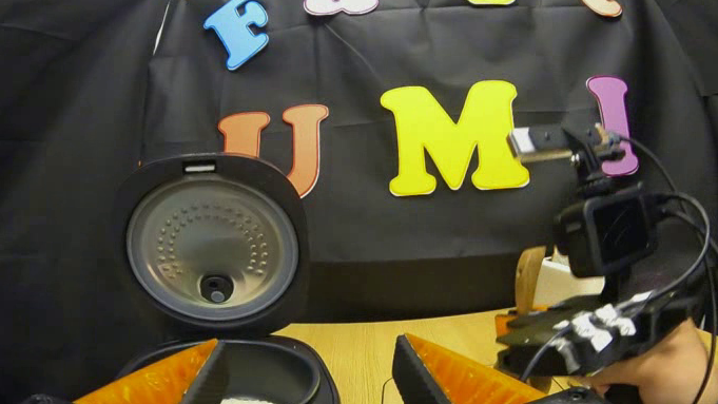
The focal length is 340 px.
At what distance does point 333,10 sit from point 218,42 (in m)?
0.380

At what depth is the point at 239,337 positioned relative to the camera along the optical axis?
35.2 centimetres

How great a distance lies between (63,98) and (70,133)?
12.1 centimetres

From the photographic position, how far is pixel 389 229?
0.758 m

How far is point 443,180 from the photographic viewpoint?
734mm

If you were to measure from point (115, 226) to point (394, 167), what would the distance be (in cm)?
59.2

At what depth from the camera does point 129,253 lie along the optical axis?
0.981 feet

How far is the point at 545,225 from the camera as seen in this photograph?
685 millimetres

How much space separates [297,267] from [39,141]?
0.820 m

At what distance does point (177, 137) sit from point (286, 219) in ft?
2.312

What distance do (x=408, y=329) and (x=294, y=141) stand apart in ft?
1.865

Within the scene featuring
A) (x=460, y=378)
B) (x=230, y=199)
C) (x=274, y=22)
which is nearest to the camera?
(x=460, y=378)

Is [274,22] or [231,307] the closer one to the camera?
[231,307]

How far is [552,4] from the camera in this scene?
63.4 cm

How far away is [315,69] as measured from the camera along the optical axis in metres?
0.811

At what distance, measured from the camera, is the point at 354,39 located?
0.779 m

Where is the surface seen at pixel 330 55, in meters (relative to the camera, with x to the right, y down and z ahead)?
(-0.064, -0.435, 0.799)

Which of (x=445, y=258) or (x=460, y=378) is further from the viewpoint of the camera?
(x=445, y=258)

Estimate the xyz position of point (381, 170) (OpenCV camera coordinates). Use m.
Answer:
(0.052, -0.082, 0.763)

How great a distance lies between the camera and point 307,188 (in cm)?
79.2

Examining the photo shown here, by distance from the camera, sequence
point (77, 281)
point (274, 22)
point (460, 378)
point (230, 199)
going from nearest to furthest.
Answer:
1. point (460, 378)
2. point (230, 199)
3. point (77, 281)
4. point (274, 22)

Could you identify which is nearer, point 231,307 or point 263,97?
point 231,307

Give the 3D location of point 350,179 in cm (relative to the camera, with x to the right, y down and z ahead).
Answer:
(-1.9, -5.8, 77.6)
